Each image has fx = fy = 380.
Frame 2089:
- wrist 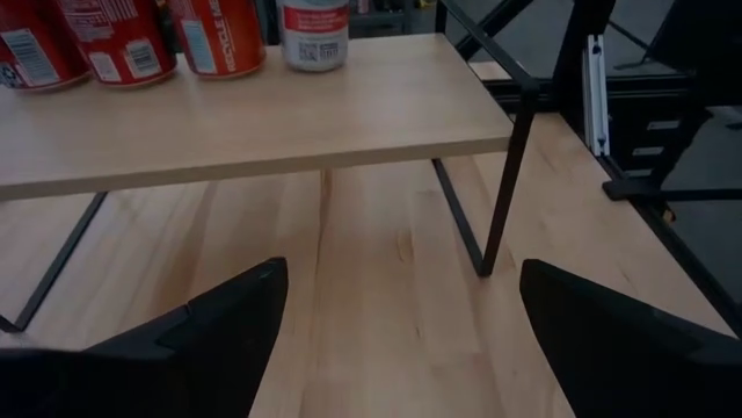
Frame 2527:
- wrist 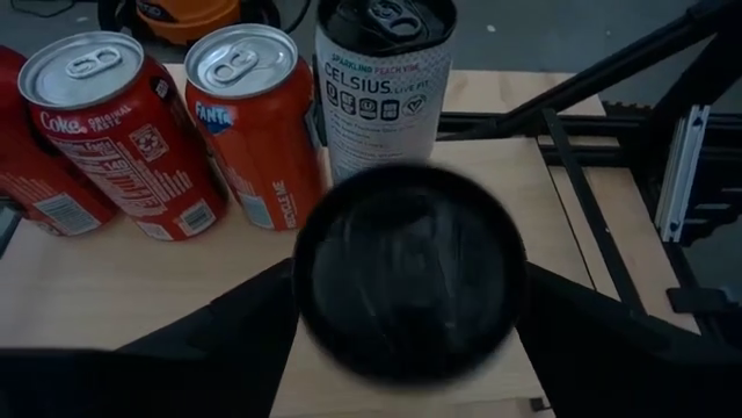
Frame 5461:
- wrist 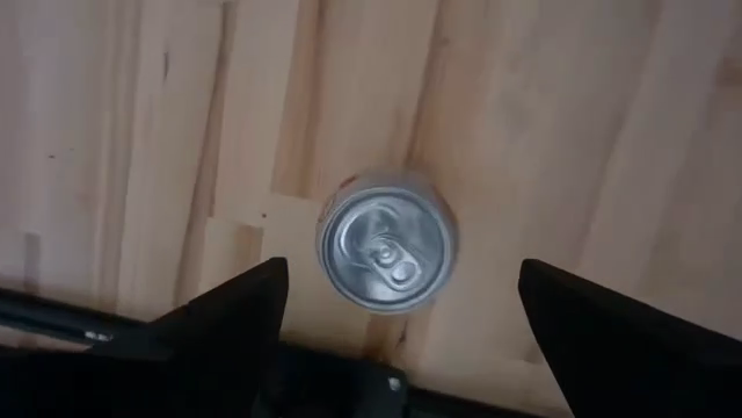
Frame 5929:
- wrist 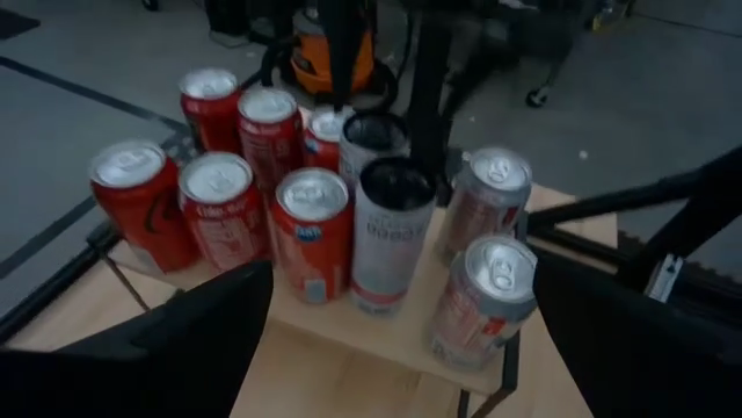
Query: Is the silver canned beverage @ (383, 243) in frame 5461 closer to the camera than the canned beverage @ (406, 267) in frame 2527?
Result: no
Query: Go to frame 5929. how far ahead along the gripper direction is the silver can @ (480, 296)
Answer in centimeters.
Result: about 12 centimeters
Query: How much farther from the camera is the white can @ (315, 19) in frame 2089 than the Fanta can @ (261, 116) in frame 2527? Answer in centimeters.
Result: 11 centimeters
